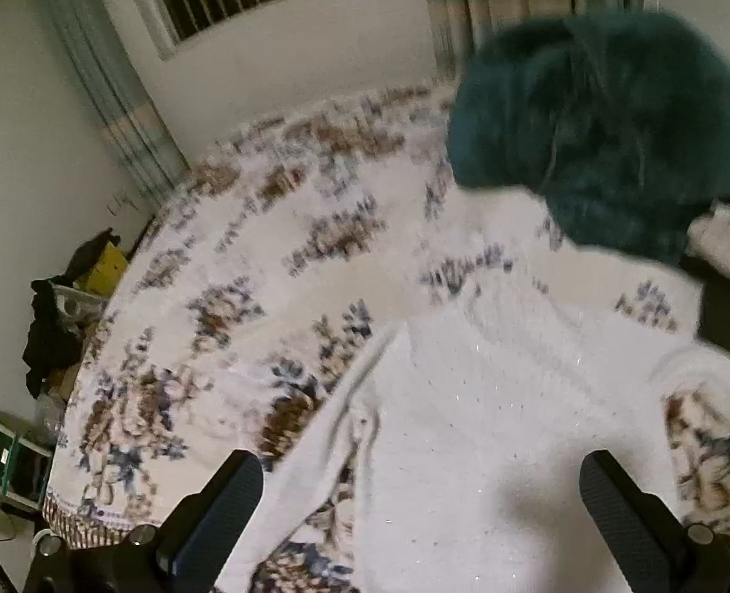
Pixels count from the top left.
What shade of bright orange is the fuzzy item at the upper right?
It isn't orange; the fuzzy item is dark teal.
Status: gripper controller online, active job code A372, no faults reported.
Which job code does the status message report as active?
A372
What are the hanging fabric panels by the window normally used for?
Curtains are used to block light and give privacy.
Which one's nearer, the small white knit sweater at (468, 453) or the dark teal fuzzy garment at (612, 134)?
the small white knit sweater
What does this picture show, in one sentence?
A white long-sleeved top lies on a flower-patterned bed cover beside a fuzzy dark teal item, with dark gripper fingers at the bottom of the view.
